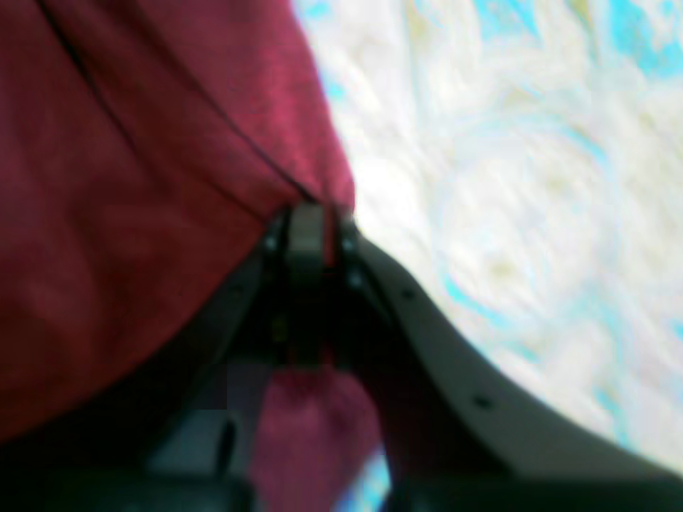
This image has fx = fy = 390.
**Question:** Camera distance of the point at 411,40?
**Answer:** 15 cm.

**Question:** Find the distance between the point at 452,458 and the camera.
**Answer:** 6 cm.

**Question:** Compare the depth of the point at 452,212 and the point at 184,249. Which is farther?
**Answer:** The point at 452,212.

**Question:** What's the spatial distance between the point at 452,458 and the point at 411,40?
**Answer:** 14 cm.

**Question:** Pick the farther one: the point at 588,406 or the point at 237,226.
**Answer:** The point at 588,406.

